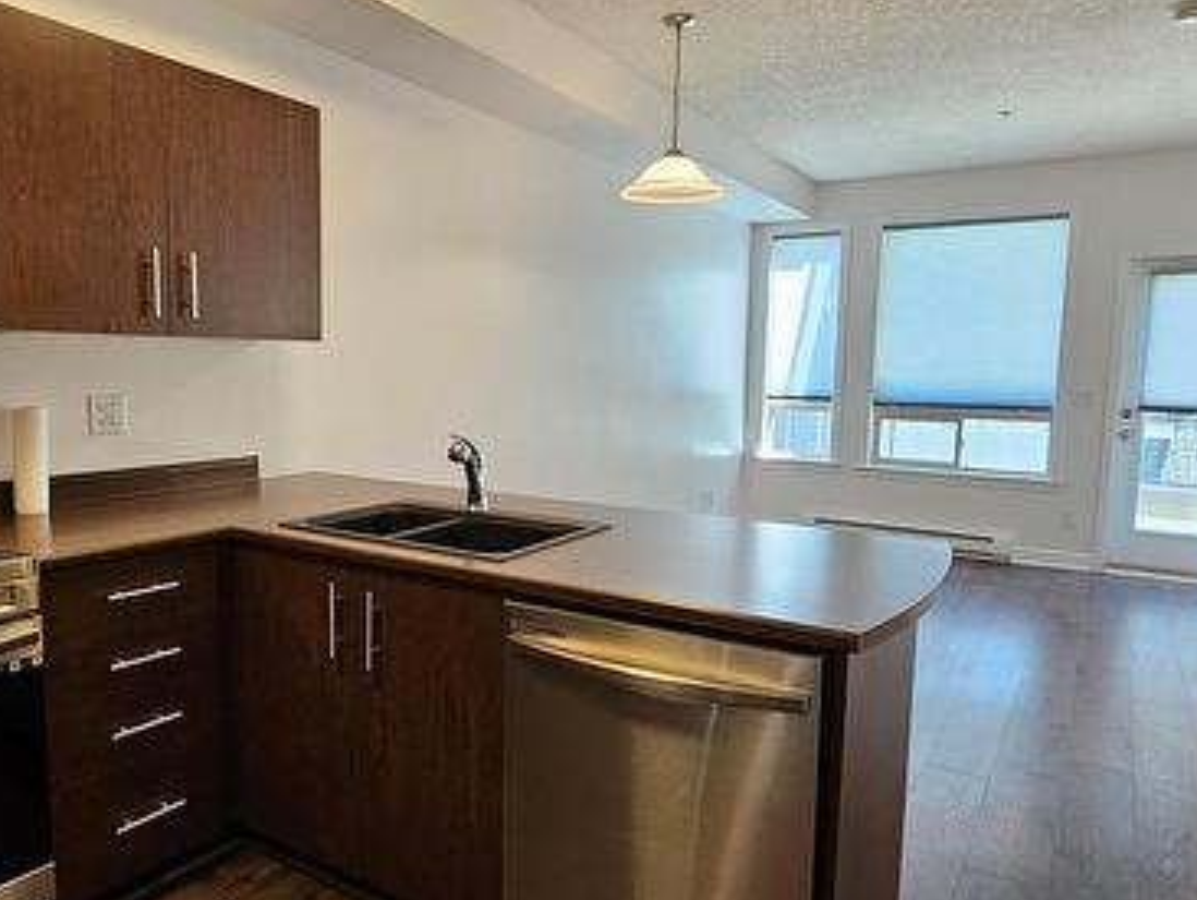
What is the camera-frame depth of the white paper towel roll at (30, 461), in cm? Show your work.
Opposite edges: (30, 405), (32, 517)
True size across the line of sight ≈ 29.6 cm
Apparent size = √((32 - 30)² + (517 - 405)²) = 112 px
Focal length ≈ 900 px
Distance = focal length · true size / apparent size = 900 · 29.6 / 112 = 237.9 cm
